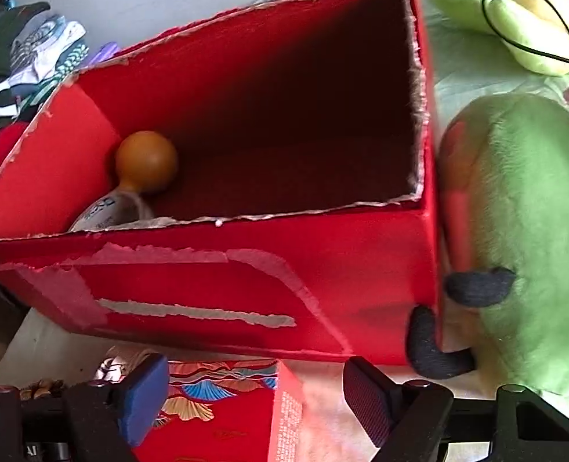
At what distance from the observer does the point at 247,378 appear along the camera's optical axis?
20.4 centimetres

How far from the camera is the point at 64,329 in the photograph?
1.092 feet

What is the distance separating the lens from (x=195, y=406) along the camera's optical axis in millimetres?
203

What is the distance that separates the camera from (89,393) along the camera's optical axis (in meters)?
0.080

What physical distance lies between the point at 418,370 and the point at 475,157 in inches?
3.18

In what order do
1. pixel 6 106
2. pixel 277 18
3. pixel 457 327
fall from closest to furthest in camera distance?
1. pixel 457 327
2. pixel 277 18
3. pixel 6 106

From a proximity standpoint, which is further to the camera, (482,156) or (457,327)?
(457,327)

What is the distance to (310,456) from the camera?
0.210 m

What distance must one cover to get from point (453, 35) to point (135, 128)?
338 mm

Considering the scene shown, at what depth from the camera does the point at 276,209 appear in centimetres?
32.5

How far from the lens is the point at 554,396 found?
12.9cm

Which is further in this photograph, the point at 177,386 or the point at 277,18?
the point at 277,18

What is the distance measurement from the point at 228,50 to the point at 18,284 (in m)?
0.227

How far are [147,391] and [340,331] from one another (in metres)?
0.119

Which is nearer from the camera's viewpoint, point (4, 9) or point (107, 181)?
point (107, 181)

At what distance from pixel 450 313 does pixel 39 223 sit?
30.5 cm

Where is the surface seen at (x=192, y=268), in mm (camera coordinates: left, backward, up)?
(39, -178, -16)

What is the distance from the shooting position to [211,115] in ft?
1.165

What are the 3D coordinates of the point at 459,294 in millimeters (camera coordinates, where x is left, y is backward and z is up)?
(-48, -111, -17)

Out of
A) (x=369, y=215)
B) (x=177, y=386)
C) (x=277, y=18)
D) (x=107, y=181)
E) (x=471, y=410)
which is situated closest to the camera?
(x=471, y=410)

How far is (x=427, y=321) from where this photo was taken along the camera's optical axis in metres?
0.159

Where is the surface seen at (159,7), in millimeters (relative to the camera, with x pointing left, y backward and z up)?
(235, -736, 438)

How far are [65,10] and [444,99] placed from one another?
0.866 m
